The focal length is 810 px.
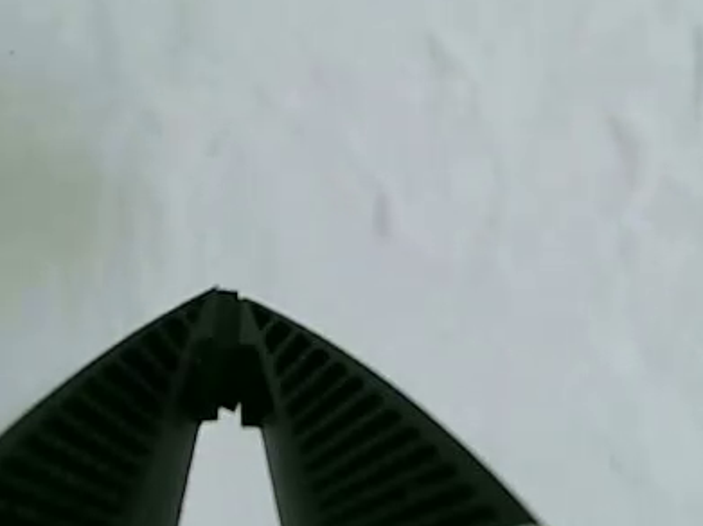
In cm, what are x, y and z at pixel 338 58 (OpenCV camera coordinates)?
(-0.3, -4.8, 18.7)

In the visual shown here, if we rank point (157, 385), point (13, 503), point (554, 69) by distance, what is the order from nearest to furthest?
point (13, 503), point (157, 385), point (554, 69)

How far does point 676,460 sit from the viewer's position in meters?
0.191

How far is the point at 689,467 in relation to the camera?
0.191m

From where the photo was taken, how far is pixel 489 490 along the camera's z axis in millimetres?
92

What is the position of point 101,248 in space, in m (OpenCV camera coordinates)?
(-0.060, -0.003, 0.193)

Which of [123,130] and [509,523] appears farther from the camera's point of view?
[123,130]

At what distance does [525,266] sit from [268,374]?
0.094 metres

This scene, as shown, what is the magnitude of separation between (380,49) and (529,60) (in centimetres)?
3.4

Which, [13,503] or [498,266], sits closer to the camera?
[13,503]

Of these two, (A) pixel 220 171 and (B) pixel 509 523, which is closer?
(B) pixel 509 523

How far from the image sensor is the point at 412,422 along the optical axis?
0.102 metres

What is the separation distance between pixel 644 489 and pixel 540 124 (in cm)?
8.4

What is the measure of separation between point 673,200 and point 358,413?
11.3 centimetres

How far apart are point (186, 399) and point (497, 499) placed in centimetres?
4.3

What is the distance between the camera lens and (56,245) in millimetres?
193

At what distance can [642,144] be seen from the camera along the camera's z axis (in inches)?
7.29

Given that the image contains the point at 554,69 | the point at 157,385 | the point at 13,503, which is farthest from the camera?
the point at 554,69

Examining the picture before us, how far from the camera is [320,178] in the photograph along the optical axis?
189 millimetres

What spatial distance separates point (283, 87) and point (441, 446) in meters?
0.113

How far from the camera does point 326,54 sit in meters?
0.187

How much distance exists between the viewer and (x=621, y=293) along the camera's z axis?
0.617 ft

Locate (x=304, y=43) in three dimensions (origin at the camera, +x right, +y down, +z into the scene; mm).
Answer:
(-11, -51, 187)
